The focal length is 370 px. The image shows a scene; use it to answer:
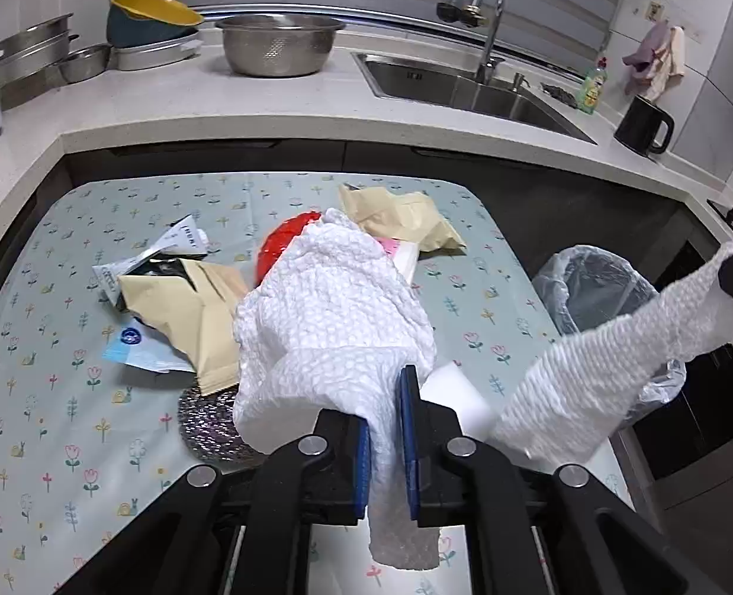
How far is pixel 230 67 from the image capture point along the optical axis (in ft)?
1.98

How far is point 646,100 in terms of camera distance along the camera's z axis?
2.313ft

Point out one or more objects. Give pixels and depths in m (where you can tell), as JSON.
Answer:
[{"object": "silver scrubber", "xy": [203, 423], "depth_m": 0.212}, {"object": "white bubble wrap sheet", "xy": [327, 310], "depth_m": 0.137}, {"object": "floral cloth", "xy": [31, 400]}]

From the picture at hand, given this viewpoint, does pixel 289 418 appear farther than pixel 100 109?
No

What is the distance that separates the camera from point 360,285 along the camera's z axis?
0.465 feet

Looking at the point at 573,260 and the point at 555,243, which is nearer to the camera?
the point at 573,260

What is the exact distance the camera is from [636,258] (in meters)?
0.95

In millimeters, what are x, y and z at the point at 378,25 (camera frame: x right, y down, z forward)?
(24, -802, 857)

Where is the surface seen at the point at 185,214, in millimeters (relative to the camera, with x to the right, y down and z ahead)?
(-228, -100, 408)

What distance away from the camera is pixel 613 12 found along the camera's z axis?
2.627 ft

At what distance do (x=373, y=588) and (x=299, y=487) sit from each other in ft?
0.67

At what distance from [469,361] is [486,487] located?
27.2 cm

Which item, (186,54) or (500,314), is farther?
(186,54)

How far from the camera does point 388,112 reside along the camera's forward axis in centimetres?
54.1

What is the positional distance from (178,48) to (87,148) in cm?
40.2

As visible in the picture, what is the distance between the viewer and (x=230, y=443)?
0.695 feet

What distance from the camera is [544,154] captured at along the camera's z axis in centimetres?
59.5
